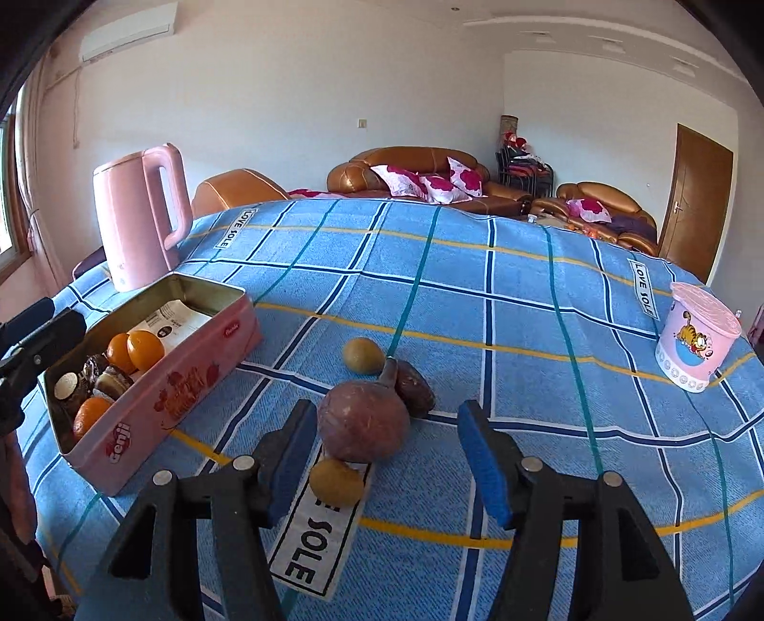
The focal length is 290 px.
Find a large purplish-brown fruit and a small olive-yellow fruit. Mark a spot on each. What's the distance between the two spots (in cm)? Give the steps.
Large purplish-brown fruit: at (363, 421), depth: about 13.4 cm
Small olive-yellow fruit: at (364, 354), depth: about 20.3 cm
Difference across the image: about 2.6 cm
Depth difference = 20.3 - 13.4 = 6.9 cm
Distance = sqrt(difference across the image^2 + depth difference^2) = sqrt(2.6^2 + 6.9^2) = 7.4 cm
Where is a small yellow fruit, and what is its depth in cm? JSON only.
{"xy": [337, 481], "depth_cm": 12.5}
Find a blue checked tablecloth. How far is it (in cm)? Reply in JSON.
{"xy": [502, 296], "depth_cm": 29.0}
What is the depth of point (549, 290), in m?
0.294
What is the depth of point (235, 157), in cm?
177.1
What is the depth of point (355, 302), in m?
0.284
